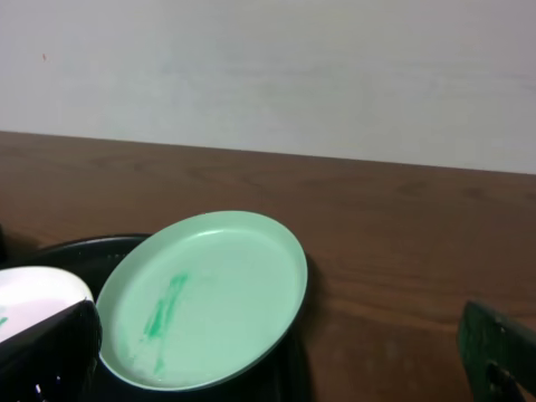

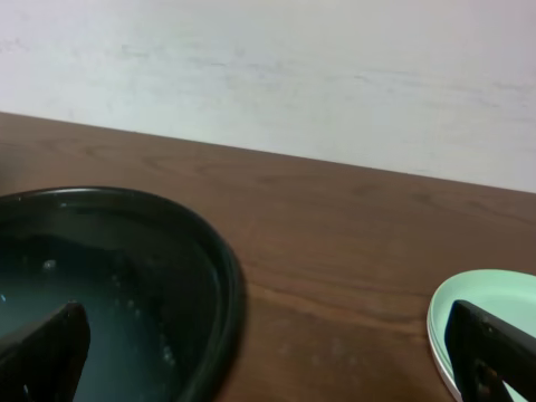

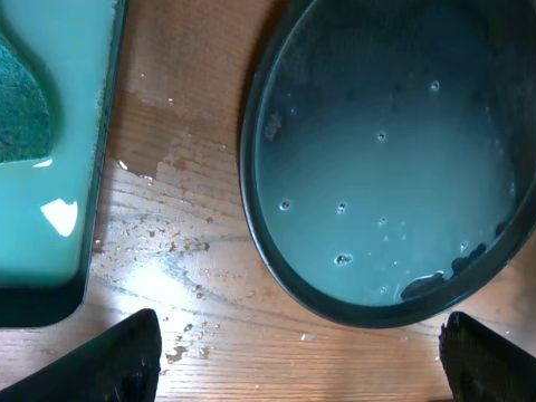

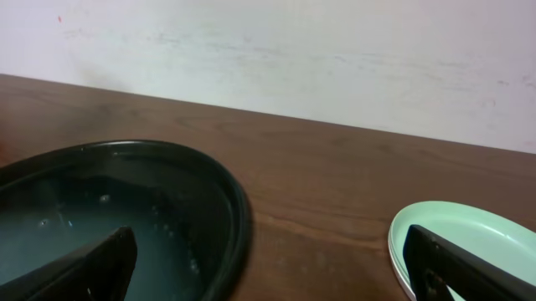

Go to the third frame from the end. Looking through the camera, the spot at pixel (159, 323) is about 29.0 centimetres away.
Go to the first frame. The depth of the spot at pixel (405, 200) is 47.8 centimetres.
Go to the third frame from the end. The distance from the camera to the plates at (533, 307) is 32.2 centimetres.
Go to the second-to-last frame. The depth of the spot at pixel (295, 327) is 34.5 centimetres.
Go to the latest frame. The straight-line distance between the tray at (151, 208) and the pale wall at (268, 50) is 38.2 centimetres.
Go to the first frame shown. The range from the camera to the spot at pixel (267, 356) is 27.2 centimetres.
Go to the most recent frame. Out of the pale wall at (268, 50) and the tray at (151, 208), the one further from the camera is the pale wall.
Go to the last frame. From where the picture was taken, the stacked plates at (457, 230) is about 31.7 centimetres away.
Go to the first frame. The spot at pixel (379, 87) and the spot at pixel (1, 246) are 52.0 centimetres apart.
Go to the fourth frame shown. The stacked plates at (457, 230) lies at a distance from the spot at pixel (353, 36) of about 35.8 centimetres.
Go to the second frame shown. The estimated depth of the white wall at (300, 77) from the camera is 54.6 centimetres.
